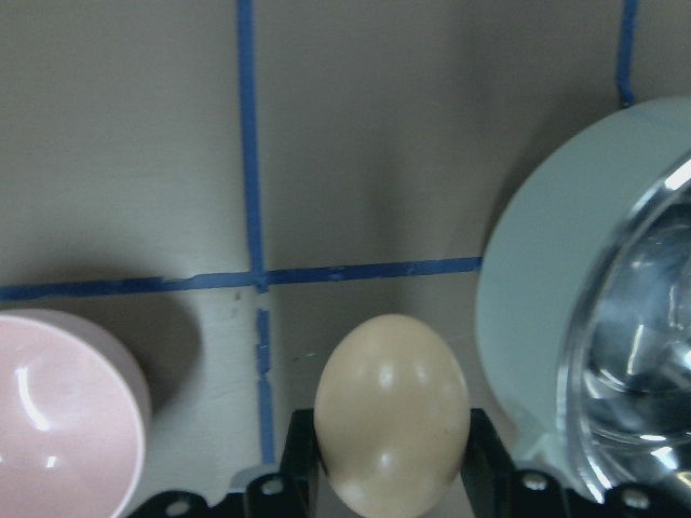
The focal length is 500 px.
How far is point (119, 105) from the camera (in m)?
0.310
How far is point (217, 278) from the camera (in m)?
0.334
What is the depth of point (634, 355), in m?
0.319
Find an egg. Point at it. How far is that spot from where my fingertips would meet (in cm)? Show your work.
Where the fingertips would meet: at (387, 439), depth ≈ 16.0 cm
Egg: at (392, 409), depth ≈ 13.1 cm
Ahead = object depth - fingertip depth = 13.1 - 16.0 = -2.9 cm
Right of the fingertips ≈ -0.1 cm
Down from the fingertips ≈ -1.9 cm
Distance = √(ahead² + right² + down²) = √((-2.9)² + (-0.1)² + (-1.9)²) = 3.5 cm
